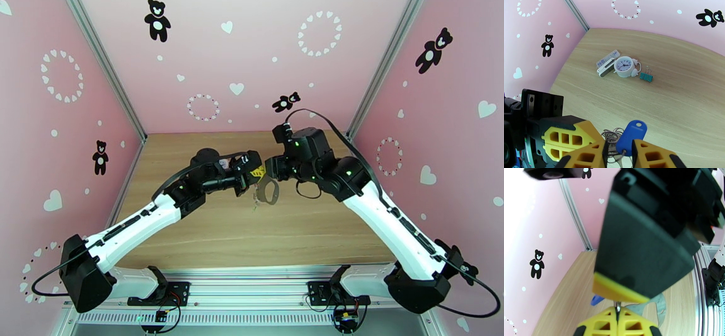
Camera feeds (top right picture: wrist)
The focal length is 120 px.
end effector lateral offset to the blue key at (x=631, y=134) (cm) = 1.0 right
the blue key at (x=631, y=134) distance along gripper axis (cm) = 1.5
